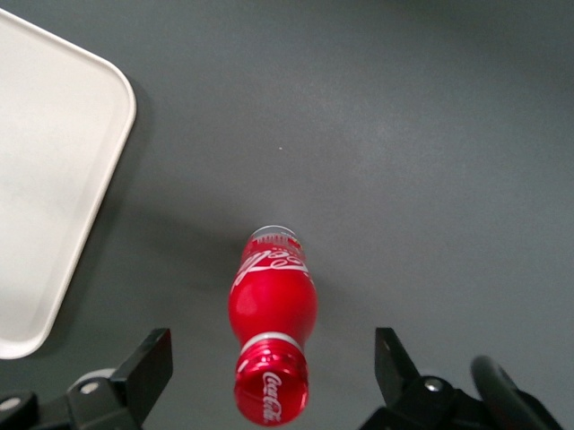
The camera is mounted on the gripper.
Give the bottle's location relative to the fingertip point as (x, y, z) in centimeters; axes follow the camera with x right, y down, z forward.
(0.1, -1.5, 1.0)

